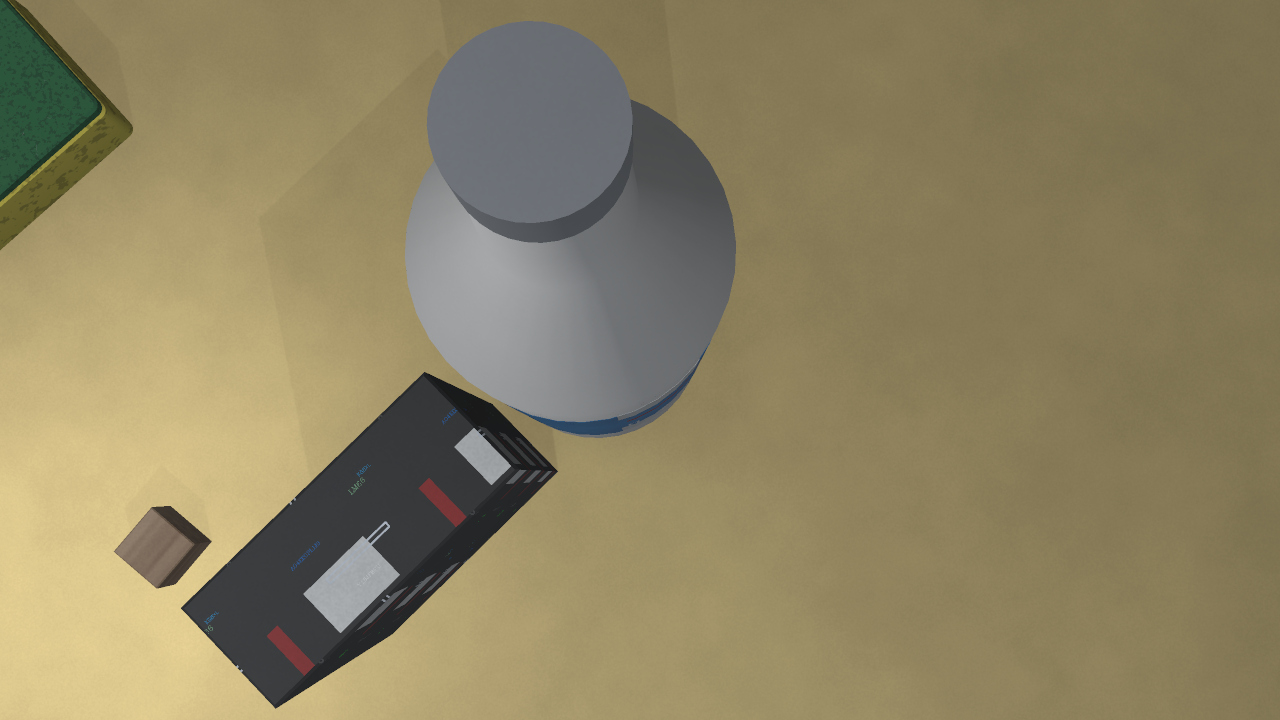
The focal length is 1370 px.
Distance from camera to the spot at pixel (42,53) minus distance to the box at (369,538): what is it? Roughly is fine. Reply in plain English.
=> The distance from the camera to the spot at pixel (42,53) exceeds that to the box at (369,538) by 14 cm.
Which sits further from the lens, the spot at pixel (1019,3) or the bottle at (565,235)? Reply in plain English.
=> Depth comparison of the bottle at (565,235) and the spot at pixel (1019,3): the farther is the spot at pixel (1019,3).
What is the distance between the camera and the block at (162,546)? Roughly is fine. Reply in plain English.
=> The block at (162,546) is at a depth of 47 cm.
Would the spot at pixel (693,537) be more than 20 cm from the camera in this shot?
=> Yes.
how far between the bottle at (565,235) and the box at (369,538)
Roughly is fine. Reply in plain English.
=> The real-world distance between the bottle at (565,235) and the box at (369,538) is approximately 15 cm.
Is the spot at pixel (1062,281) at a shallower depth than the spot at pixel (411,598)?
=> No.
